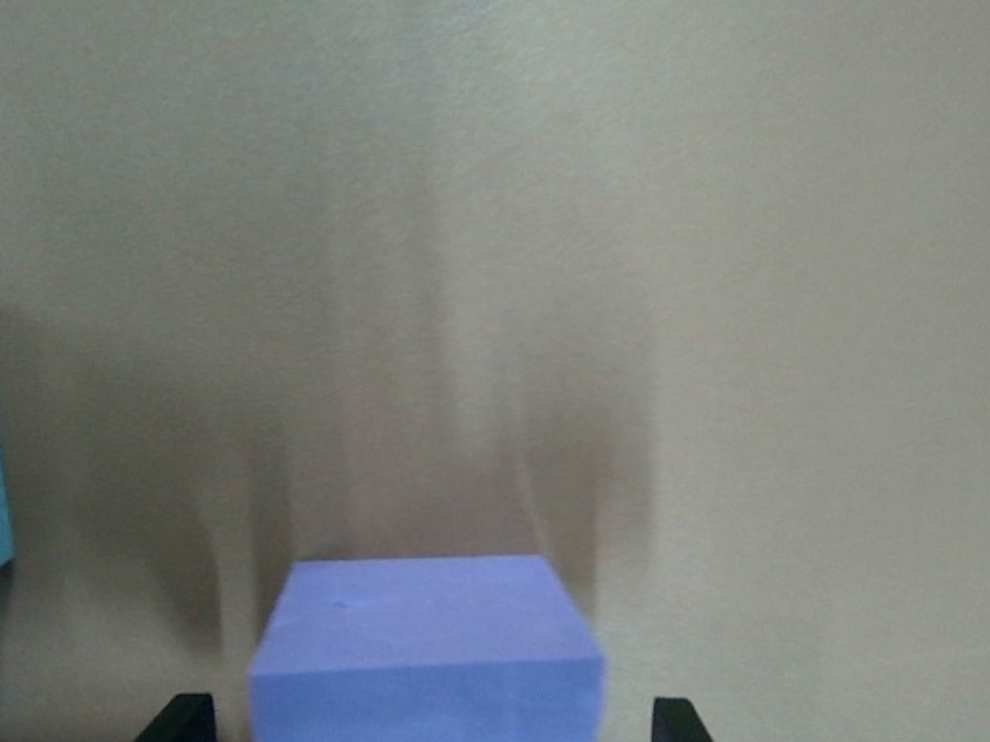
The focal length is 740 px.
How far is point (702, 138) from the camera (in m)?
0.167
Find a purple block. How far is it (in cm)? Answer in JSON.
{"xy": [425, 691], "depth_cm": 12.0}
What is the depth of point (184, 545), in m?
0.169
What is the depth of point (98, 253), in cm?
15.8
